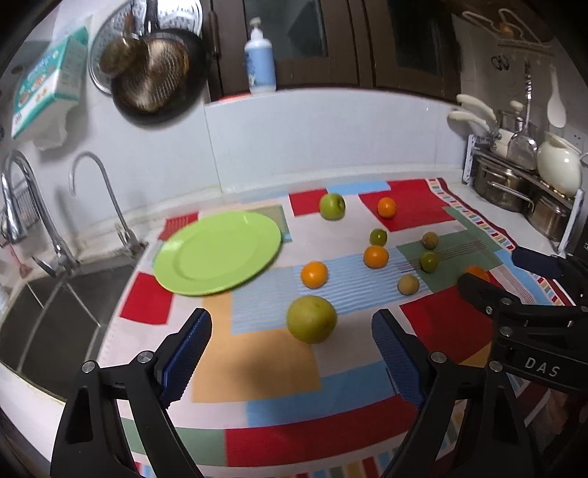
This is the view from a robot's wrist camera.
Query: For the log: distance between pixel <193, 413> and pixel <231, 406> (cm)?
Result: Approximately 4 cm.
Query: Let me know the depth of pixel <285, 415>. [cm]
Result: I'd say 16 cm.
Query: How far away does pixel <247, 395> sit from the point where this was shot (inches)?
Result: Roughly 7 in.
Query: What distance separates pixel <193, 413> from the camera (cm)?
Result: Estimated at 16 cm.
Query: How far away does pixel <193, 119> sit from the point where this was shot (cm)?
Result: That's 38 cm.
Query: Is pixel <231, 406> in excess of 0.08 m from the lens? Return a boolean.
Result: true
